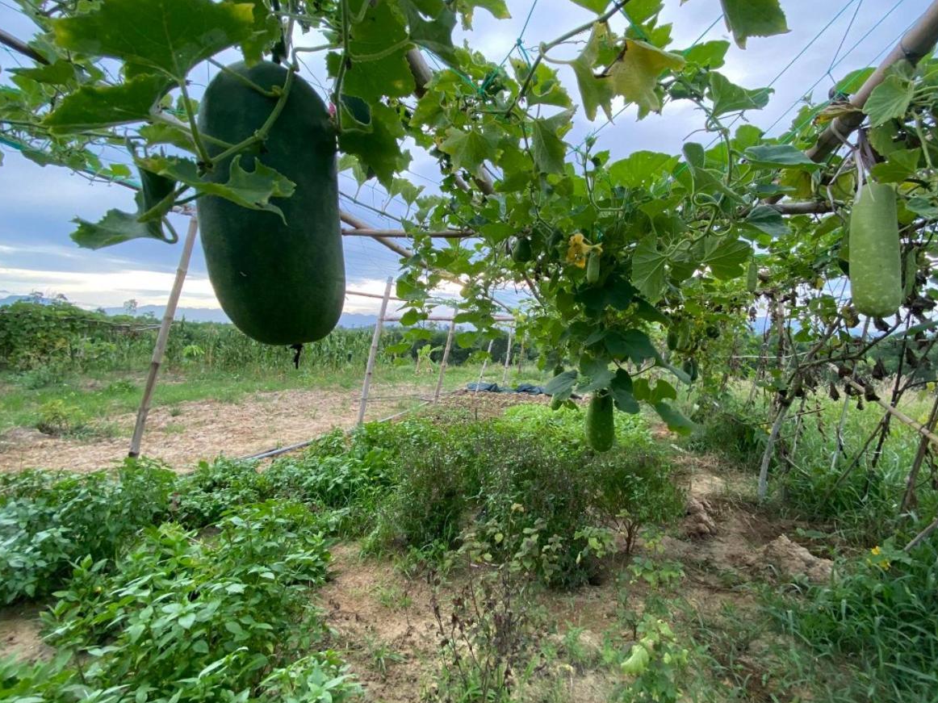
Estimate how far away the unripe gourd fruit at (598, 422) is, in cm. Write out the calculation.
Opposite edges: (600, 392), (600, 452)
True size ≈ 18.5 cm
Apparent size = 452 − 392 = 60 px
Focal length ≈ 470 px
Depth = focal length × true size / apparent size = 470 × 18.5 / 60 = 144.9 cm
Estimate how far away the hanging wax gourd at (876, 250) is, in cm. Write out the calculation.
Opposite edges: (872, 182), (877, 317)
True size ≈ 23.4 cm
Apparent size = √((877 − 872)² + (317 − 182)²) = 135 px
Depth = focal length × true size / apparent size = 470 × 23.4 / 135 = 81.5 cm
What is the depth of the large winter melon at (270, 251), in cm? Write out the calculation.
Opposite edges: (258, 62), (278, 346)
True size ≈ 35.3 cm
Apparent size = √((278 − 258)² + (346 − 62)²) = 285 px
Depth = focal length × true size / apparent size = 470 × 35.3 / 285 = 58.2 cm
